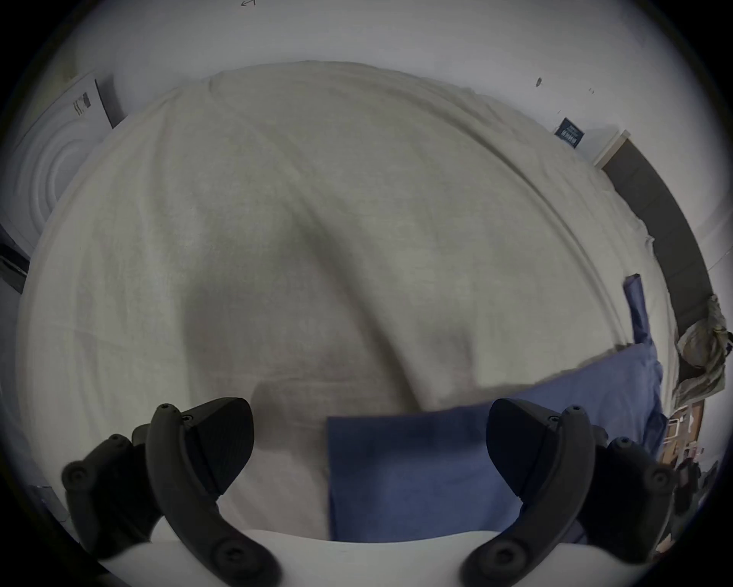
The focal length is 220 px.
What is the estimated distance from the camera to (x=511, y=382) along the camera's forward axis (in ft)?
0.339

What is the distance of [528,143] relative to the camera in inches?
10.84

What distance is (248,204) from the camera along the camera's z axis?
118mm

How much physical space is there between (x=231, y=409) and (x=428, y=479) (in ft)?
0.295

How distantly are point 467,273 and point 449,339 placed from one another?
4.4 cm

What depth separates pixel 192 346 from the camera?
0.085m

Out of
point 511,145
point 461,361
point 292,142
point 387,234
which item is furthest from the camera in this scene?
point 511,145

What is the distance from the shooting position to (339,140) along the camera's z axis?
0.154 metres

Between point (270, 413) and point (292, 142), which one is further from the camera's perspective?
point (292, 142)

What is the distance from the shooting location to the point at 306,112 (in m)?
0.172

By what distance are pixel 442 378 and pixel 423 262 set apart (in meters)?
0.064

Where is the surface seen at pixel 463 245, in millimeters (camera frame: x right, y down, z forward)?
(63, -31, 131)

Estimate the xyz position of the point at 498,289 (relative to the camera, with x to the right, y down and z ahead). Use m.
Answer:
(0.084, -0.003, 0.124)

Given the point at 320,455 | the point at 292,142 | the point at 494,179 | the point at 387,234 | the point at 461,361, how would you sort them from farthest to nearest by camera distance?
1. the point at 494,179
2. the point at 292,142
3. the point at 387,234
4. the point at 461,361
5. the point at 320,455

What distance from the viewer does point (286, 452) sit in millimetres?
77

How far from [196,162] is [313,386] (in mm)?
204

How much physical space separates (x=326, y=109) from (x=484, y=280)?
23.1 centimetres

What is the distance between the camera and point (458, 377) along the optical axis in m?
0.100

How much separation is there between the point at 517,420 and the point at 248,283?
0.443 feet

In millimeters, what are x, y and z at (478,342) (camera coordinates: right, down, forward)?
(62, 27, 109)

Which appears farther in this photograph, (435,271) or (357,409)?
(435,271)

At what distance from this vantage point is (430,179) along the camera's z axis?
5.93 inches

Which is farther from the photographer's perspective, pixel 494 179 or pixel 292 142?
pixel 494 179
